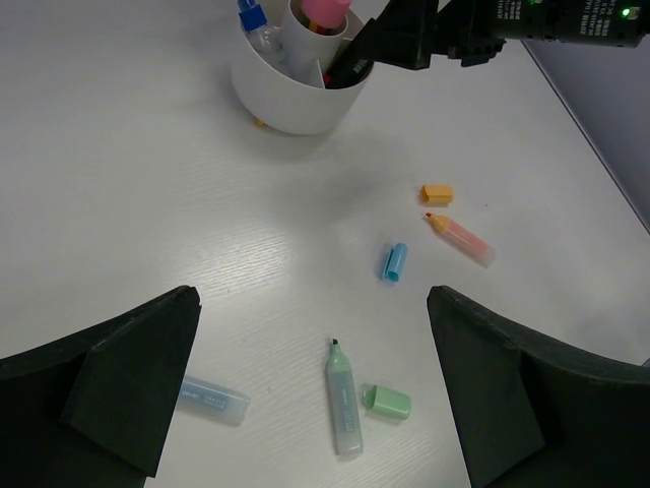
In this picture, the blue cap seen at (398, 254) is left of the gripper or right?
Right.

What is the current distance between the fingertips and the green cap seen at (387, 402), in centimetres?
26.1 cm.

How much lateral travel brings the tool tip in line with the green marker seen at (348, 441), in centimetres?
Right 2.4 cm.

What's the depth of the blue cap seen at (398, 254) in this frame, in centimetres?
43.5 cm.

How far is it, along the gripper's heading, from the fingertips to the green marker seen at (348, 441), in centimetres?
0.7 cm.

